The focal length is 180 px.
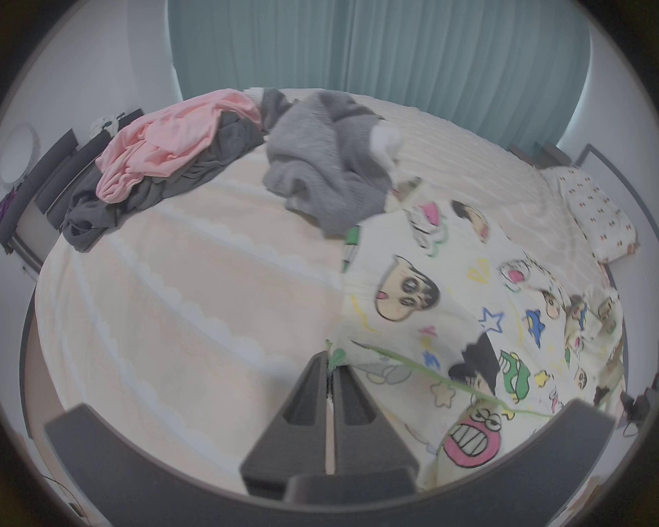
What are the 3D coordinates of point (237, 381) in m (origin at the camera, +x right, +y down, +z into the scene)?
(-0.060, 0.078, 0.096)

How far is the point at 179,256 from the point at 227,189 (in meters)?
0.108

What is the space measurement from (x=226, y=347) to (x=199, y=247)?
0.102 m

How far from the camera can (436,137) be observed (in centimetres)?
40.6

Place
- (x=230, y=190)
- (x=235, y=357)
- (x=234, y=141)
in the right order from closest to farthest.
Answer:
(x=235, y=357), (x=230, y=190), (x=234, y=141)

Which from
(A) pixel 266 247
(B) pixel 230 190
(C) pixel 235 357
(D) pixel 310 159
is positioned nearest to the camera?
(C) pixel 235 357

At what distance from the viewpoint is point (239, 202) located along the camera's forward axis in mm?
188

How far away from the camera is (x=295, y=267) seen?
148mm

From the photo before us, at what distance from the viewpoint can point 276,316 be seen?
0.410ft

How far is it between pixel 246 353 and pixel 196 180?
23.9 centimetres

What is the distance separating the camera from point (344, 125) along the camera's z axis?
6.52 inches

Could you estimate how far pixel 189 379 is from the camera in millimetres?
90

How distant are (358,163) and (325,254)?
0.106 meters

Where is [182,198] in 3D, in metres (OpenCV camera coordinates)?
(-0.200, -0.088, 0.193)

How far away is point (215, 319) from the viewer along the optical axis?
0.118 meters

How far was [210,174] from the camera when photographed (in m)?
0.215

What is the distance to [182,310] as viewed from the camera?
11.8 cm

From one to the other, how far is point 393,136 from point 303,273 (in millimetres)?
186

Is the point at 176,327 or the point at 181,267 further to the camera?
the point at 181,267

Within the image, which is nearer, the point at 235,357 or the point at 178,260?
the point at 235,357

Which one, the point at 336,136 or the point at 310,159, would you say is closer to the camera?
the point at 310,159

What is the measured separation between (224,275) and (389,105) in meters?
0.983

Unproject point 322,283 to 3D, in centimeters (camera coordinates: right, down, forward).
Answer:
(-0.5, 1.7, 14.1)
